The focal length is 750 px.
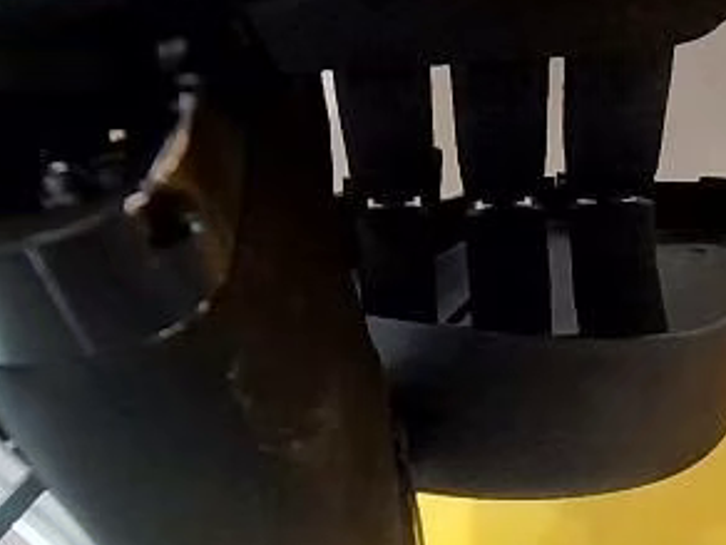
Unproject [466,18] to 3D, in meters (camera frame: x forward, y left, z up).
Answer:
(0.055, -0.008, 0.018)

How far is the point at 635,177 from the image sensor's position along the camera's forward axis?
13.0cm

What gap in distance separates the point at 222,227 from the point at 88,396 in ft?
0.06

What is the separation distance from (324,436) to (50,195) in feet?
0.10

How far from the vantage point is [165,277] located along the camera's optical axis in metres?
0.06

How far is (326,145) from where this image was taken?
7.6 cm

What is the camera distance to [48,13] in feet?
0.18

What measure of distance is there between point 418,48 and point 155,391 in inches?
1.33

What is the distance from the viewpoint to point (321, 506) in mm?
73

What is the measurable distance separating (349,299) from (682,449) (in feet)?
0.24

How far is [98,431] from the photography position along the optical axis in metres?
0.06

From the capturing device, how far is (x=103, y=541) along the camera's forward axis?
7.2cm

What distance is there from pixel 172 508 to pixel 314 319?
0.02m

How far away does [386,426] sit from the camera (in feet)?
0.26

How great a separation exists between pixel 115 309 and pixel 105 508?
0.02 meters

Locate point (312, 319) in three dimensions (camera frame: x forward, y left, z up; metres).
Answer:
(0.066, 0.004, -0.004)

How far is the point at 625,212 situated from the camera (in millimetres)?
131

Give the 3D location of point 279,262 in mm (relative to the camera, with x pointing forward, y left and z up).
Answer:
(62, 7, 1)
